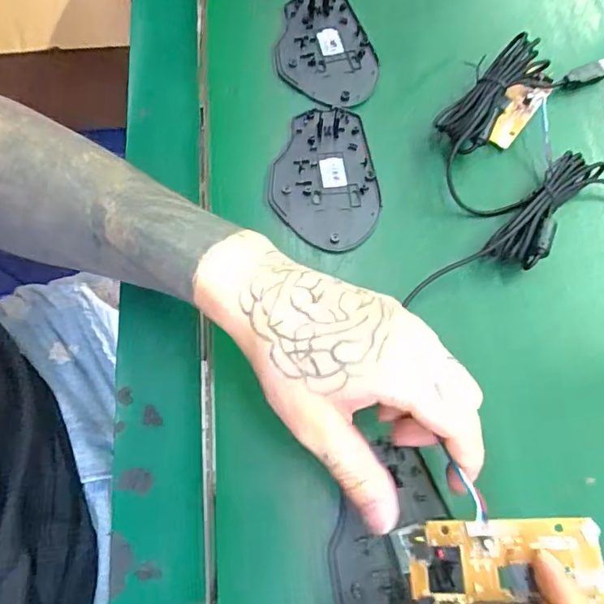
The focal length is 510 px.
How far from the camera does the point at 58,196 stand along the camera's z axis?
0.846ft

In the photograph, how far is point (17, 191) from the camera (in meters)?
0.261

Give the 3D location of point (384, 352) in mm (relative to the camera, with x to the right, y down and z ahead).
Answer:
(36, 22, 221)

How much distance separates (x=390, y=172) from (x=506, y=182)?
0.266ft

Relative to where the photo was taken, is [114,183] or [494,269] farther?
[494,269]

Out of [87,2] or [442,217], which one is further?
[87,2]

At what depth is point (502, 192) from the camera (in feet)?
1.163

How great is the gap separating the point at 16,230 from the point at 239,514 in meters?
0.216

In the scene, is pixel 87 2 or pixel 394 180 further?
pixel 87 2

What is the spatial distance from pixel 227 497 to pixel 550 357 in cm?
23.4

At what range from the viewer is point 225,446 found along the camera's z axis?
1.091ft

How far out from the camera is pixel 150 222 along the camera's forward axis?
246 mm

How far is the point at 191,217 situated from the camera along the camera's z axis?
253 millimetres

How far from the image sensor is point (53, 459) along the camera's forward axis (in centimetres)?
35.2

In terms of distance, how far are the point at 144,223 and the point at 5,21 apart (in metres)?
0.523

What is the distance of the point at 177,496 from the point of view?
0.912 ft

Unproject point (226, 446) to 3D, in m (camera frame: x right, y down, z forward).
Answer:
(-0.049, 0.095, 0.333)

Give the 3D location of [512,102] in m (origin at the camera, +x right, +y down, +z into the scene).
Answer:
(0.158, -0.149, 0.381)

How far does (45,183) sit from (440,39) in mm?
317

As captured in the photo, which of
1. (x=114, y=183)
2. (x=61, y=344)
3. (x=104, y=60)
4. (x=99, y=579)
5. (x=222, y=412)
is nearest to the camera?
(x=114, y=183)

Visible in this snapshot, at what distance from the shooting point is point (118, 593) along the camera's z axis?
261 mm

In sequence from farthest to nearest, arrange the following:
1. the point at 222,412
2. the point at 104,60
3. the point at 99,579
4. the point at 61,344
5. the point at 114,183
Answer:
the point at 104,60
the point at 61,344
the point at 99,579
the point at 222,412
the point at 114,183

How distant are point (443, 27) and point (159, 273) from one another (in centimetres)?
31.9
